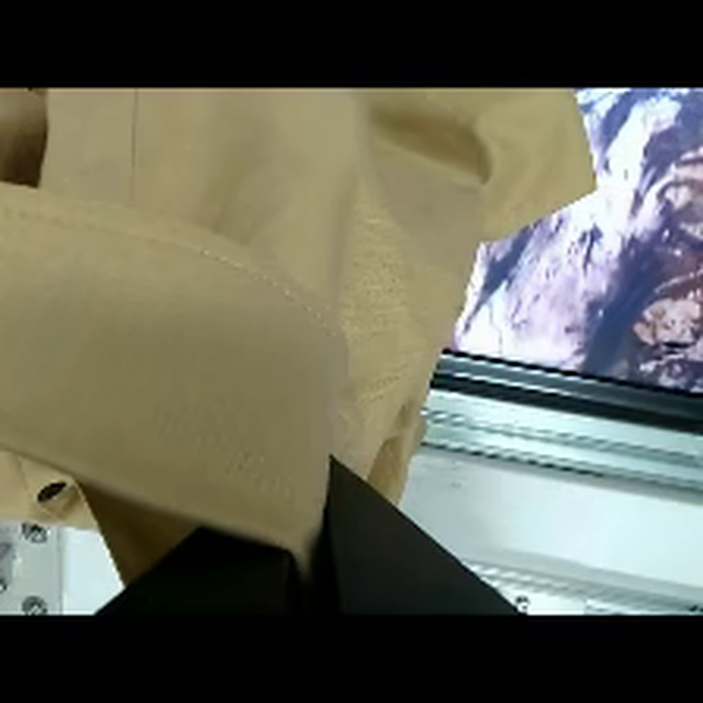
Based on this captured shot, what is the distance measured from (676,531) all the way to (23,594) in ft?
1.551

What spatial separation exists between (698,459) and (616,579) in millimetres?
102

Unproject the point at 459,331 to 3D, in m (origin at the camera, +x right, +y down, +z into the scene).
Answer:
(0.098, -0.036, 0.452)

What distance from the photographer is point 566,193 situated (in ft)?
1.266

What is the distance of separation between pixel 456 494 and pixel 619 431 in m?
0.113

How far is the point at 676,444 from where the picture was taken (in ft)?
1.520

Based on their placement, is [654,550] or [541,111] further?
[654,550]

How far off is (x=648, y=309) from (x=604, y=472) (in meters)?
0.112

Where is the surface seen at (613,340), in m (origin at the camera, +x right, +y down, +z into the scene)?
(0.190, -0.029, 0.443)

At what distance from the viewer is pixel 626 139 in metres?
0.401

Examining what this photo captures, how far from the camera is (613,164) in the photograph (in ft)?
1.332

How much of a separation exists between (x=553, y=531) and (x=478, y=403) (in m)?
0.111

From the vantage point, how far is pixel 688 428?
458mm

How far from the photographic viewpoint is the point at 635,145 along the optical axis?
0.401 m

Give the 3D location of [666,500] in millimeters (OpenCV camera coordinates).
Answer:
(240, 75, 478)

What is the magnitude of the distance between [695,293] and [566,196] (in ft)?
0.360

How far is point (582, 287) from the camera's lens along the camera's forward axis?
433mm

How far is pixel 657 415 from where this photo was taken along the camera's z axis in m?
0.458

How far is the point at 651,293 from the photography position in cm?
43.0
